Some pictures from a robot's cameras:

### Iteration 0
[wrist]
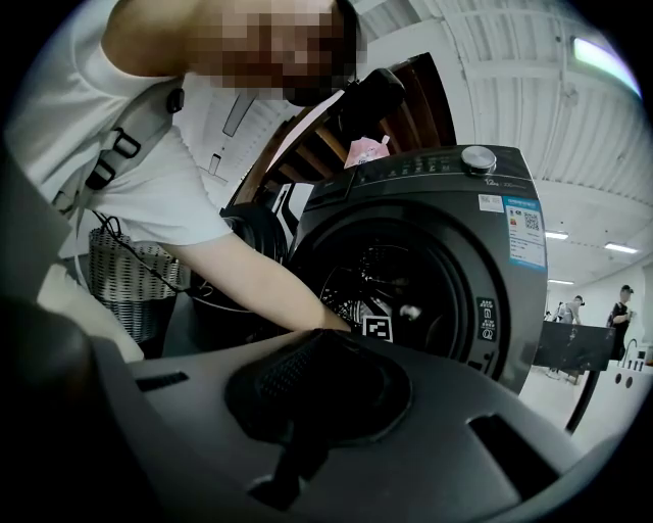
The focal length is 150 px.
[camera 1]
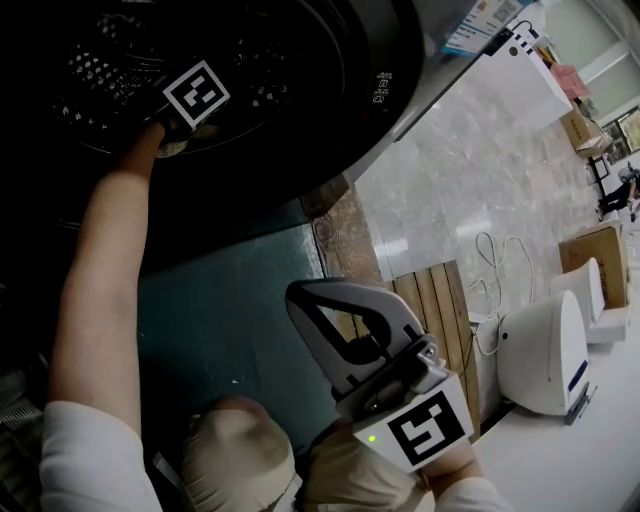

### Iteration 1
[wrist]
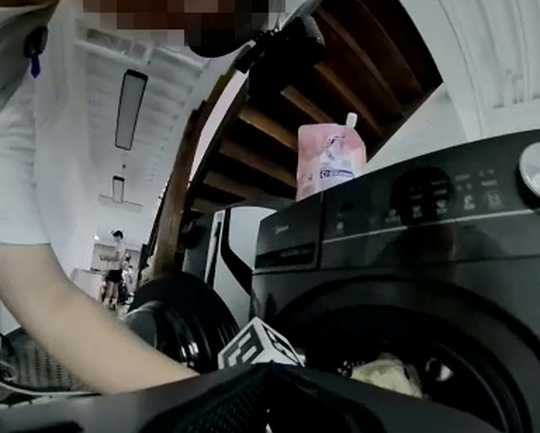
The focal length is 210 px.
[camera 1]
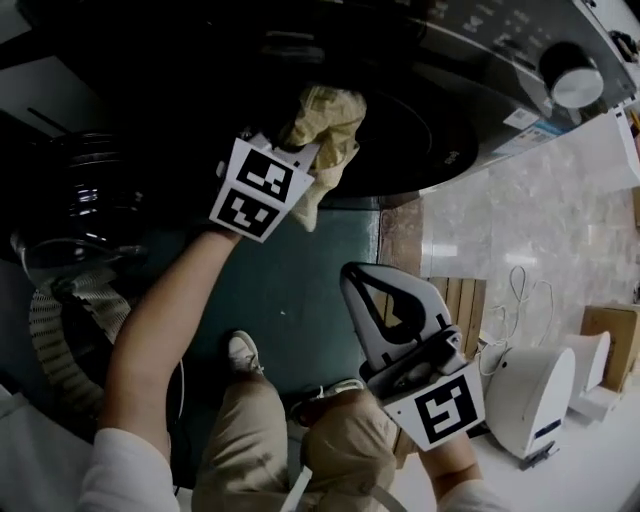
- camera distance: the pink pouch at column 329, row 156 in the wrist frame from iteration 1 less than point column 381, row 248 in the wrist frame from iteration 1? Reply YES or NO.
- NO.
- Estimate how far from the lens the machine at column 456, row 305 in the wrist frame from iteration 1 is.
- Approximately 5.9 inches.
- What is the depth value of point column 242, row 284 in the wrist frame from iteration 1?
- Approximately 26.9 inches.
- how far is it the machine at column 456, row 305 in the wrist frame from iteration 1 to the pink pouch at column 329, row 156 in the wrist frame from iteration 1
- Approximately 15.1 inches.
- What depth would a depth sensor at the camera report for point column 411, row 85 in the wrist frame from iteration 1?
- Approximately 58.4 inches.
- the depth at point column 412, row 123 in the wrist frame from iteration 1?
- Approximately 64.4 inches.
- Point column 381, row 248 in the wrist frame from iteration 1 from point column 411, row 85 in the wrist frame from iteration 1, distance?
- Approximately 78.4 inches.
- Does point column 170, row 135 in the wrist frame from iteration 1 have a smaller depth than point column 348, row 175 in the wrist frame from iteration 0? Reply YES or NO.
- NO.
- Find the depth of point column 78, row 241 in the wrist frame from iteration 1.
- Approximately 117.7 inches.
